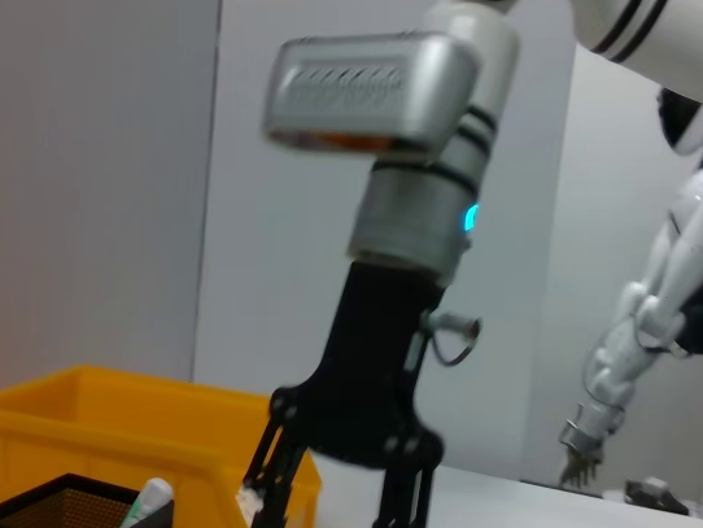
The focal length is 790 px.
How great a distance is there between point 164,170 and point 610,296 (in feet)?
6.429

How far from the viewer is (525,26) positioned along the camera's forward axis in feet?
2.800

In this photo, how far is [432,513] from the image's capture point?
0.725m

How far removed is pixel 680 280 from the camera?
1897 mm

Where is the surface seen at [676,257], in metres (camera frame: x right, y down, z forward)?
(0.777, -0.015, 1.930)

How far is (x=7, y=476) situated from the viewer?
0.516m

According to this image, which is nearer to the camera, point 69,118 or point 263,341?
point 69,118

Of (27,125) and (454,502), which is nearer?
(27,125)

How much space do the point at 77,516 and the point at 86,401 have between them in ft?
0.669

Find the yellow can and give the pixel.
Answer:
(94, 418)

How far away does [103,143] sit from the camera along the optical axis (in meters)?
0.728

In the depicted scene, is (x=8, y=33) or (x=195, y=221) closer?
(x=8, y=33)

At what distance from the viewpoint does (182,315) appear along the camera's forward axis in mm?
927

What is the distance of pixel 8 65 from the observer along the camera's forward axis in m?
0.596

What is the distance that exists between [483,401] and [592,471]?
4.301 ft

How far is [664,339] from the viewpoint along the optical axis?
189.6 centimetres

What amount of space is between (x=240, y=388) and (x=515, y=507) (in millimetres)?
361

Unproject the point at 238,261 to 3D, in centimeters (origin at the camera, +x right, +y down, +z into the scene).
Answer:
(-13.7, -0.3, 94.6)
